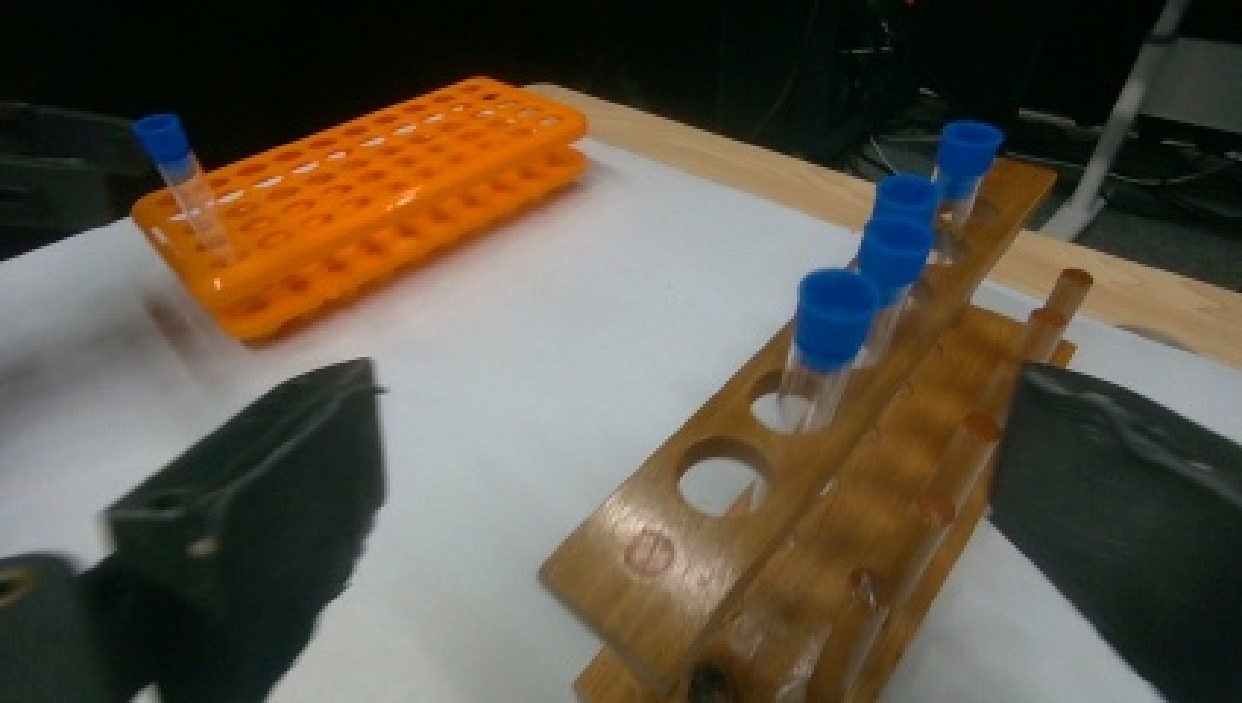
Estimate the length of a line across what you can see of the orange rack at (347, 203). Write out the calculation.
Physical size ≈ 23.4 cm
Edge pixels: (179, 276), (584, 129)
Size in the image = sqrt((584 - 179)^2 + (276 - 129)^2) = 431 px
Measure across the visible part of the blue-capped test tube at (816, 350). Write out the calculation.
Physical size ≈ 1.3 cm
Edge pixels: (792, 346), (853, 358)
Size in the image = sqrt((853 - 792)^2 + (358 - 346)^2) = 62 px
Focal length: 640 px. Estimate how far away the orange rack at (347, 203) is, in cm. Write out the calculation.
Depth = focal length * physical size / size in the image = 640 * 23.4 / 431 = 34.7 cm
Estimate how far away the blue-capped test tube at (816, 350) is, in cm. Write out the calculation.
Depth = focal length * physical size / size in the image = 640 * 1.3 / 62 = 13.4 cm
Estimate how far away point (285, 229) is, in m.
0.321
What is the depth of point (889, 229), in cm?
15.9
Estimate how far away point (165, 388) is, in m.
0.309
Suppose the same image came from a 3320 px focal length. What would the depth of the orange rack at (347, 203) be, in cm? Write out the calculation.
Depth = focal length * physical size / size in the image = 3320 * 23.4 / 431 = 180.3 cm
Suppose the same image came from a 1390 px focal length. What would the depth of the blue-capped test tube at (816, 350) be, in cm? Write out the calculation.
Depth = focal length * physical size / size in the image = 1390 * 1.3 / 62 = 29.1 cm
